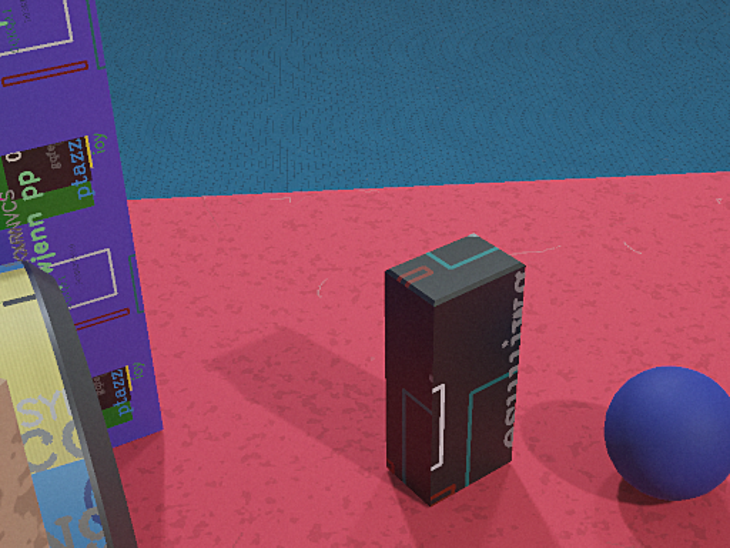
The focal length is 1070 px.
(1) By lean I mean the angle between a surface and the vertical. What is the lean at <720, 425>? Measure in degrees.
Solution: 40°.
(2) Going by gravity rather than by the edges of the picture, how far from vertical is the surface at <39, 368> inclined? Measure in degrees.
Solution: 64°.
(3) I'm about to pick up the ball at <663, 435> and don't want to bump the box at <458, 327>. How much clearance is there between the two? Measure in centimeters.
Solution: 2 cm.
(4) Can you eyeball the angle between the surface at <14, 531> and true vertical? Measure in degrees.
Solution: 0°.
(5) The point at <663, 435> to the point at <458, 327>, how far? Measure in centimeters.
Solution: 5 cm.
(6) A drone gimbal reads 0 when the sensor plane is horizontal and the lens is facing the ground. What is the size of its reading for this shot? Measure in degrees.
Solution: 57°.
